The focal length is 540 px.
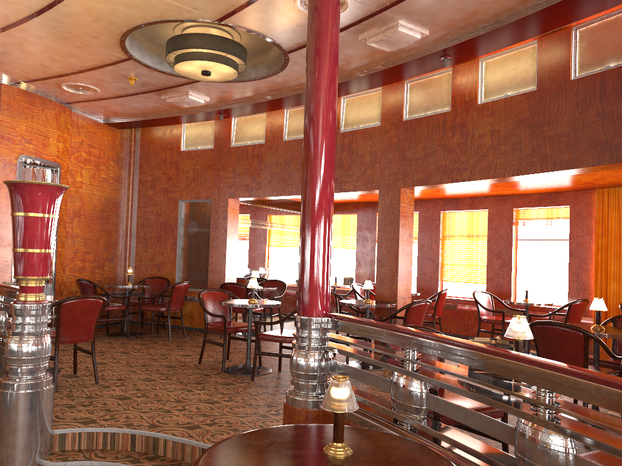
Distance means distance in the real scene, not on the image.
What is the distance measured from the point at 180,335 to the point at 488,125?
5.11 m

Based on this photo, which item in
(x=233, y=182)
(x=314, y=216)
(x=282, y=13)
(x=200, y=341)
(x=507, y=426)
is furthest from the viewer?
(x=233, y=182)

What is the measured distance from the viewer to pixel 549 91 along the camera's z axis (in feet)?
16.1

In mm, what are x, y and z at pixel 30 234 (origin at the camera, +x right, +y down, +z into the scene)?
(-1771, -38, 3396)

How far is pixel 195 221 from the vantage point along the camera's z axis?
8.51m

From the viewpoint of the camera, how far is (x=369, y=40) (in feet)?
15.8

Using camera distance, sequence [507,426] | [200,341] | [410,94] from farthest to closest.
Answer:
[200,341] > [410,94] > [507,426]

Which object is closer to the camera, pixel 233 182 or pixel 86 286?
pixel 86 286

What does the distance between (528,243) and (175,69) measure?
5.59m

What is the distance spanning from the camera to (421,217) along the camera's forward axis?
364 inches

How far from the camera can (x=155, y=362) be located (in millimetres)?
5877

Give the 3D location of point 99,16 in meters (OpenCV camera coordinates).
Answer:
(-1.80, -1.92, 4.60)

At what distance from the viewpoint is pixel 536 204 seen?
25.8 feet

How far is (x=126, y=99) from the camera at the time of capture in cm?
713

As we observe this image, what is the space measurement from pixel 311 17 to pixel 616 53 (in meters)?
2.73

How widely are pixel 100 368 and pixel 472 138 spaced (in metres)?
4.49

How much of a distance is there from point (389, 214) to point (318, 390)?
11.4 feet

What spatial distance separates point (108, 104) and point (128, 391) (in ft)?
14.3

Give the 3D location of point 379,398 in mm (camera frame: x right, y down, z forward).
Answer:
(371, 861, 2921)

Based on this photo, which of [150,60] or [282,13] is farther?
[150,60]

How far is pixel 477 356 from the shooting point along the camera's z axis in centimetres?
219

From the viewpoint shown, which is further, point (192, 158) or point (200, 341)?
point (192, 158)

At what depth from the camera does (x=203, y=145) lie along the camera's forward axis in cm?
851
